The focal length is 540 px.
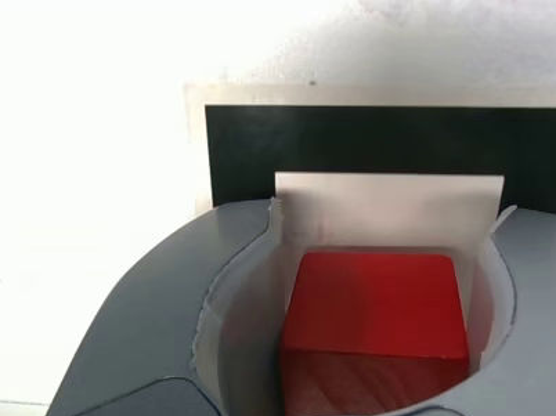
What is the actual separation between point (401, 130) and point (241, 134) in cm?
4.2

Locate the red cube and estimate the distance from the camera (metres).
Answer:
(374,325), 0.119 metres

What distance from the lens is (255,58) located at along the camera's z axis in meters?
0.14

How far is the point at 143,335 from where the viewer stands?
0.08m

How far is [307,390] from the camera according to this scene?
0.12 metres

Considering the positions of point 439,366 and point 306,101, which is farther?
point 306,101

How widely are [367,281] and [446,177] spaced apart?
38 millimetres

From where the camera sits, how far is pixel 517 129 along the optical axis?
0.14 metres

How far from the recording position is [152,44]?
140mm

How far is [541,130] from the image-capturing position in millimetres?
138

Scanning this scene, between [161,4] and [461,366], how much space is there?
0.359ft

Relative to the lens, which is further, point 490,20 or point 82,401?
point 490,20

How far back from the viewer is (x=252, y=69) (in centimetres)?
14.0

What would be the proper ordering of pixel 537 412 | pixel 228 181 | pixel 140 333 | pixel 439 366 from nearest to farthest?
pixel 537 412
pixel 140 333
pixel 439 366
pixel 228 181

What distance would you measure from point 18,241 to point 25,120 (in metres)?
0.04

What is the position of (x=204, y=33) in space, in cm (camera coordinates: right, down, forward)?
(-1.8, -4.3, 13.7)

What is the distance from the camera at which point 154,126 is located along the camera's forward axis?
0.15 meters

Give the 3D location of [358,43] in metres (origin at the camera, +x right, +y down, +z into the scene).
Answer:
(0.020, -0.040, 0.135)
